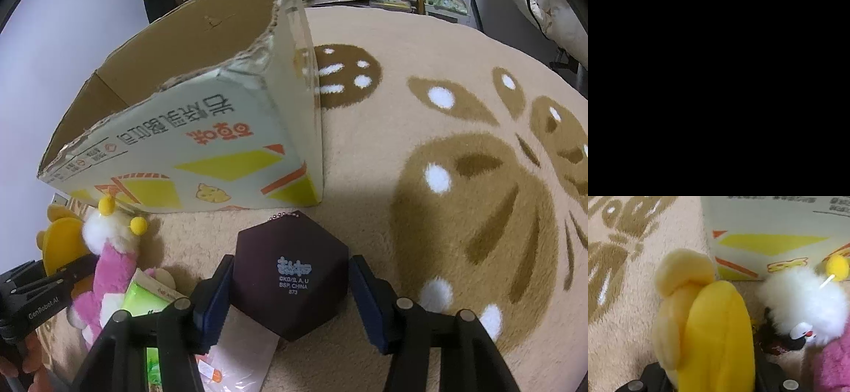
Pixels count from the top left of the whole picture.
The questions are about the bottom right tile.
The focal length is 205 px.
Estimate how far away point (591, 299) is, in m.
0.183
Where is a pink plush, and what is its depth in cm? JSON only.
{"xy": [848, 350], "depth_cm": 9.6}
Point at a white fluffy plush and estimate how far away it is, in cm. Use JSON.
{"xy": [804, 306], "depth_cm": 10.3}
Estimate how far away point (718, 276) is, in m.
0.155
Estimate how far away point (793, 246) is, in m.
0.105
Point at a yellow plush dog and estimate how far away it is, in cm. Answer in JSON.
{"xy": [715, 356], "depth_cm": 7.2}
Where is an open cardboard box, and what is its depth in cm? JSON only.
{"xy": [781, 228], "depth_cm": 8.9}
